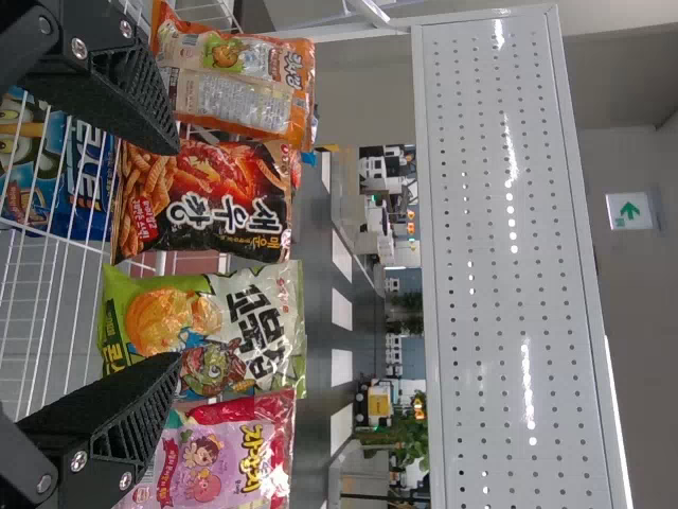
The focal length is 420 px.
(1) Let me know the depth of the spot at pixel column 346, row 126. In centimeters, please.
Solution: 236.7 centimeters
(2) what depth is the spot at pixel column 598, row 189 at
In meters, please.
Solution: 2.500 meters
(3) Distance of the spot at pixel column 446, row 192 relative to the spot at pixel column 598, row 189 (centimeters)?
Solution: 246.1 centimeters
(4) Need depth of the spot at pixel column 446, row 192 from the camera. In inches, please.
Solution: 20.0 inches
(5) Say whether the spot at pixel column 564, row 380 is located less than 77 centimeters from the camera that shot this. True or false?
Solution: true
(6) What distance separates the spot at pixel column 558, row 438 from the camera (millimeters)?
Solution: 427 millimeters
